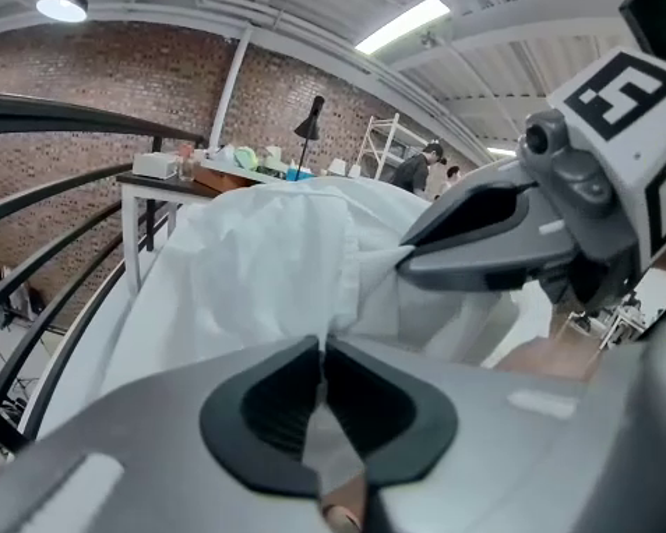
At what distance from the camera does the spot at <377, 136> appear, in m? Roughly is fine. 3.0
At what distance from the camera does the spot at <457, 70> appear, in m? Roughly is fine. 2.0
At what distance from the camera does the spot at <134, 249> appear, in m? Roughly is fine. 0.7
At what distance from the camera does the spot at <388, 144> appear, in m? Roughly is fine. 2.5
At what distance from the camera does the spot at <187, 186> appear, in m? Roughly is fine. 0.7
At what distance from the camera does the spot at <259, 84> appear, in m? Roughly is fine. 2.0
